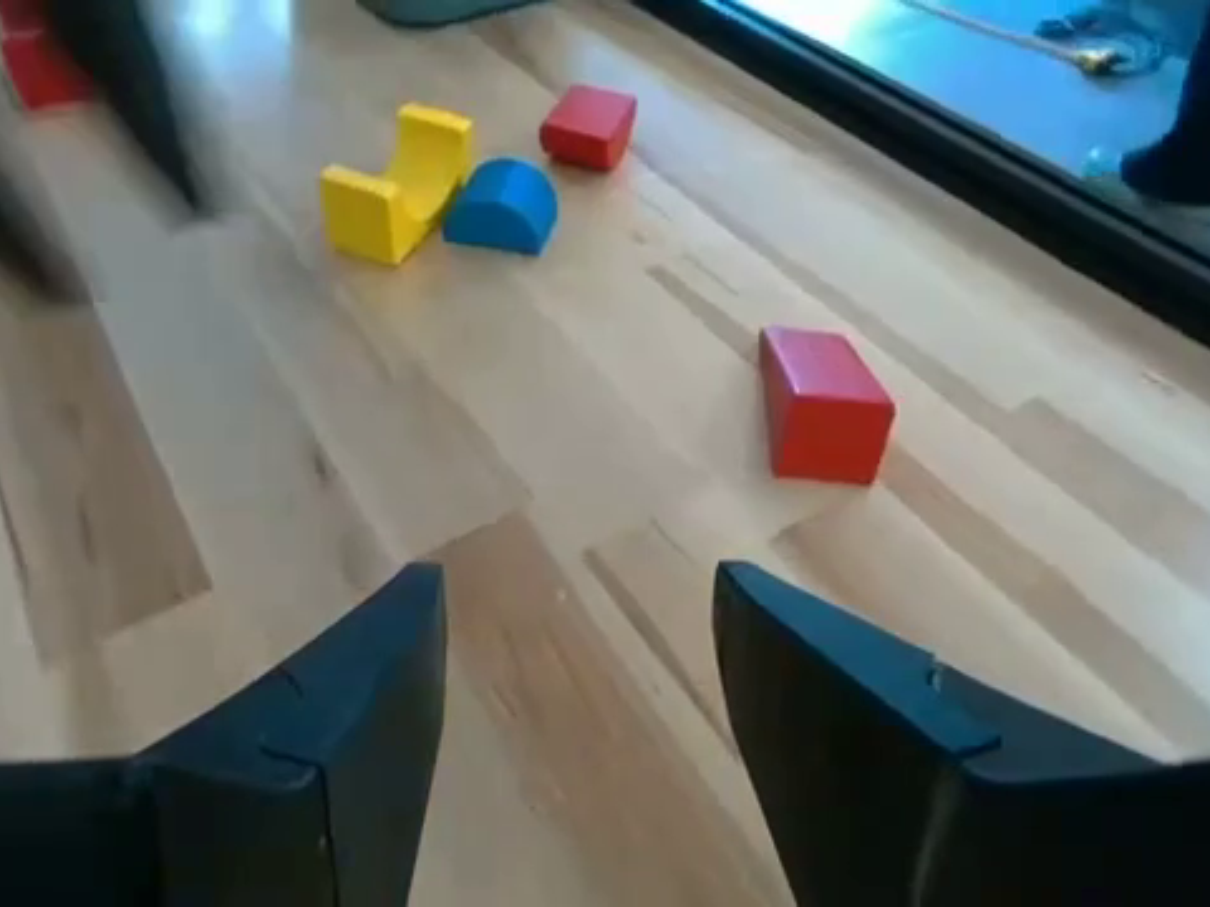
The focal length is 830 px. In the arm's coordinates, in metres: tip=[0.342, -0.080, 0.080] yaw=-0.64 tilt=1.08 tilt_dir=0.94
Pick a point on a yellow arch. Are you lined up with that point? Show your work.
Yellow arch: pixel (381, 210)
Going straight down, the gripper lands at: (563, 822)
Error right in the picture: about -0.058 m
Error up in the picture: about 0.193 m
Picture right, in the arm's axes = (cos(yaw), sin(yaw)) = (cos(-0.64), sin(-0.64)) = (0.802, -0.597)
Picture up, in the arm's axes = (-sin(yaw), cos(yaw)) = (0.597, 0.802)
Move = error right * picture right + error up * picture up = -0.058 * (0.802, -0.597) + 0.193 * (0.597, 0.802) = (0.069, 0.189) m
New position = tip + move = (0.342, -0.080) + (0.069, 0.189) = (0.411, 0.109) m
Distance to move = sqrt(0.069^2 + 0.189^2) = 0.201 m
Lined up (within 0.02 m)? 0.201 >= 0.02, so no
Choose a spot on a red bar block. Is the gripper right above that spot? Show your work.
Red bar block: pixel (830, 406)
Going straight down, the gripper lands at: (563, 822)
Error right in the picture: about 0.078 m
Error up in the picture: about 0.105 m
Picture right, in the arm's axes = (cos(yaw), sin(yaw)) = (cos(-0.64), sin(-0.64)) = (0.802, -0.597)
Picture up, in the arm's axes = (-sin(yaw), cos(yaw)) = (0.597, 0.802)
Move = error right * picture right + error up * picture up = 0.078 * (0.802, -0.597) + 0.105 * (0.597, 0.802) = (0.125, 0.038) m
New position = tip + move = (0.342, -0.080) + (0.125, 0.038) = (0.467, -0.042) m
Distance to move = sqrt(0.125^2 + 0.038^2) = 0.131 m
Lined up (within 0.02 m)? 0.131 >= 0.02, so no
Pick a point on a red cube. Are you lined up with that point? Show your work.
Red cube: pixel (593, 114)
Going straight down, the gripper lands at: (563, 822)
Error right in the picture: about 0.021 m
Error up in the picture: about 0.267 m
Picture right, in the arm's axes = (cos(yaw), sin(yaw)) = (cos(-0.64), sin(-0.64)) = (0.802, -0.597)
Picture up, in the arm's axes = (-sin(yaw), cos(yaw)) = (0.597, 0.802)
Move = error right * picture right + error up * picture up = 0.021 * (0.802, -0.597) + 0.267 * (0.597, 0.802) = (0.176, 0.202) m
New position = tip + move = (0.342, -0.080) + (0.176, 0.202) = (0.518, 0.122) m
Distance to move = sqrt(0.176^2 + 0.202^2) = 0.268 m
Lined up (within 0.02 m)? 0.268 >= 0.02, so no
